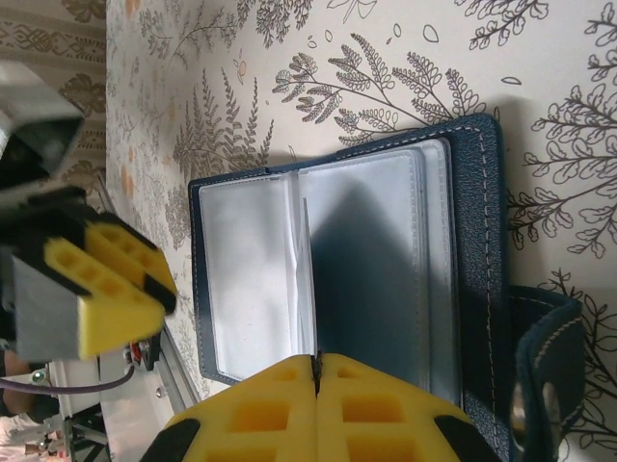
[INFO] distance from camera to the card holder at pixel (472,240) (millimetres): 92
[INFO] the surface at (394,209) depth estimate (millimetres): 109
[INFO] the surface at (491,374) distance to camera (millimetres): 90
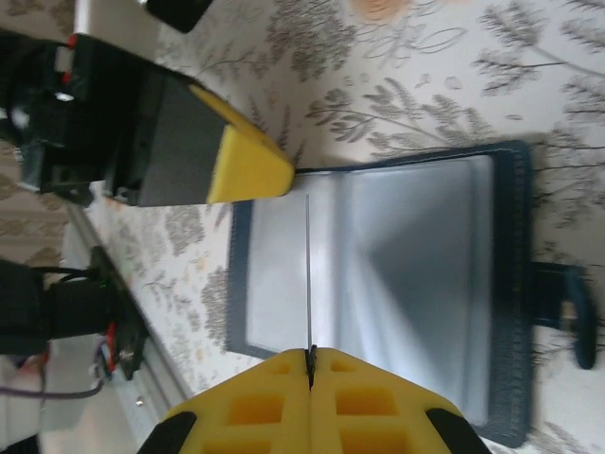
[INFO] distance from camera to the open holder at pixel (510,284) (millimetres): 128
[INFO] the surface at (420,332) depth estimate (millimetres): 152
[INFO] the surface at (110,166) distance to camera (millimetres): 172
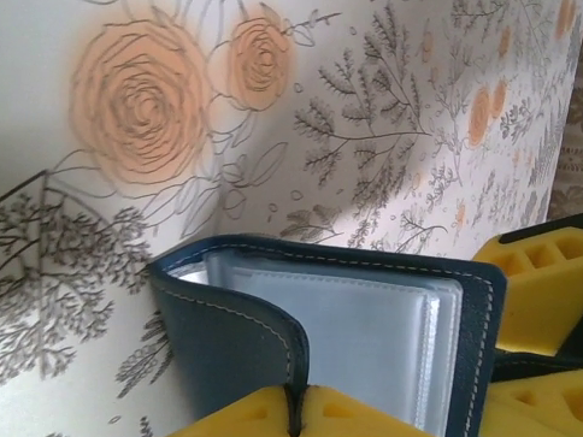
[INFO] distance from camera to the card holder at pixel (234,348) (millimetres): 115
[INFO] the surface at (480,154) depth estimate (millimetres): 336
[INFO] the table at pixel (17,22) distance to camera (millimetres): 87
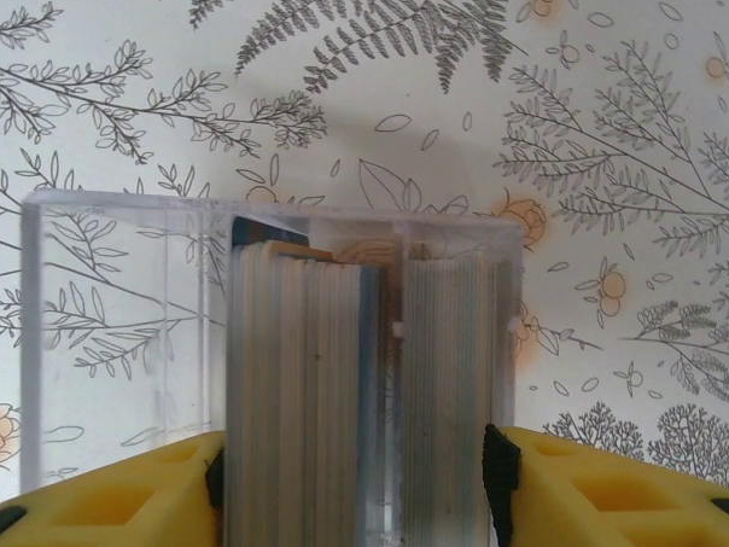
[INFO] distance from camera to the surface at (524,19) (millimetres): 165
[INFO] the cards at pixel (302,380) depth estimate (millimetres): 83
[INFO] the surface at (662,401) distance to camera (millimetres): 180
